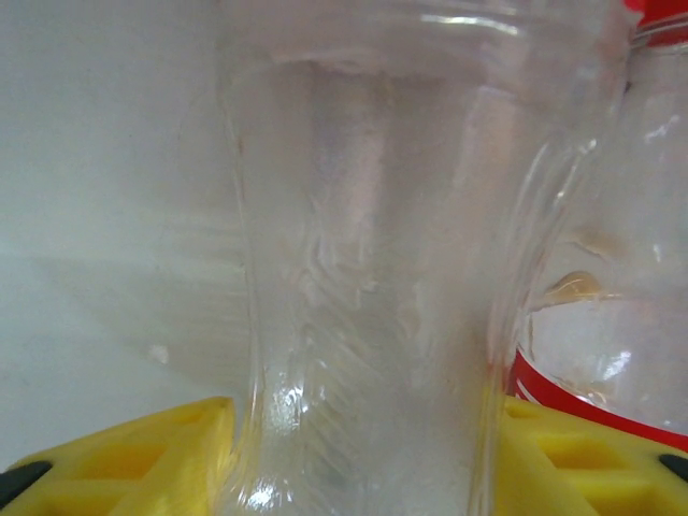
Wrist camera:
Q1. How far into the scene is the red-labelled bottle near x=602, y=355, counting from the camera in metres?
A1. It's about 0.124 metres away.

Q2. From the camera, how far is the spot at pixel x=524, y=75 in metres?
A2. 0.100 metres or so.

Q3. The spot at pixel x=101, y=242 — depth in metres?
A3. It's 0.095 metres away.

Q4. Where along the depth axis is the spot at pixel x=589, y=189, counting from the camera in metres?
A4. 0.110 metres.

Q5. Give me the range from the camera to the spot at pixel x=31, y=347. (Unit: metres)
A5. It's 0.098 metres away.

Q6. What distance is the spot at pixel x=616, y=241 from the camera at in metres?
A6. Depth: 0.115 metres.

Q7. How far is the red-labelled bottle near x=602, y=355 to the spot at pixel x=296, y=192 in metres?
A7. Just about 0.101 metres.

